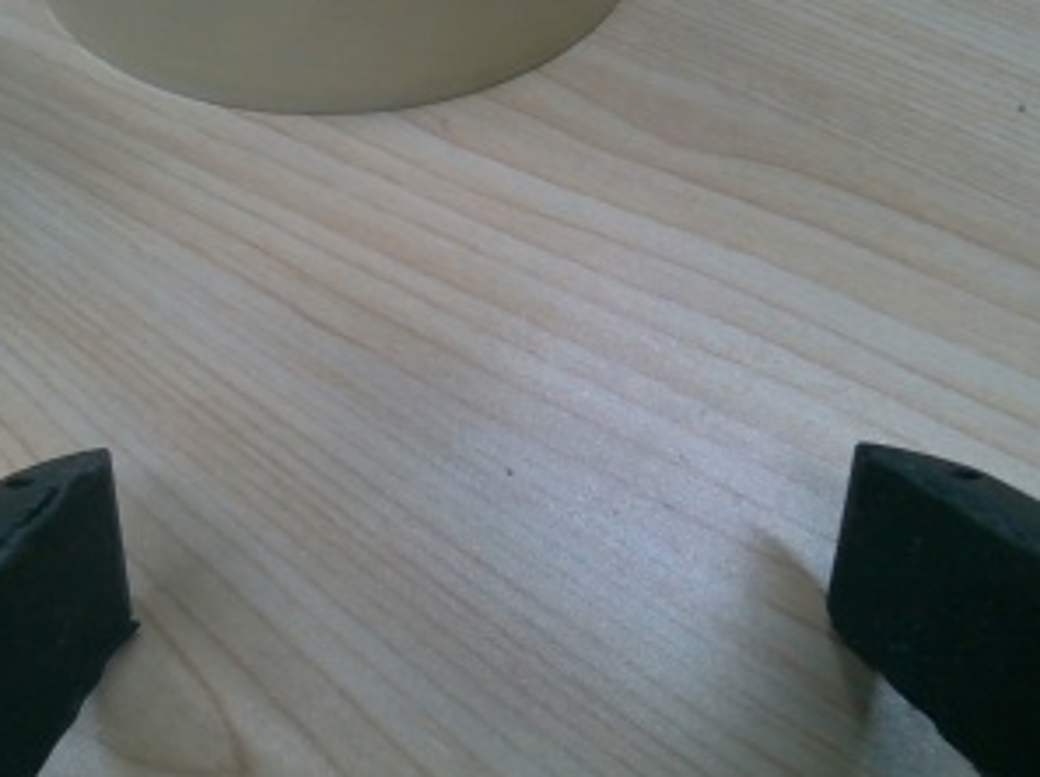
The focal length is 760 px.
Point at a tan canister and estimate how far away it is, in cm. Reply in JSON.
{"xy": [306, 57], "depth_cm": 13.0}
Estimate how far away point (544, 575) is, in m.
0.100
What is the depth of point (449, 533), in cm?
10.2
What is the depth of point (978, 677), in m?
0.066
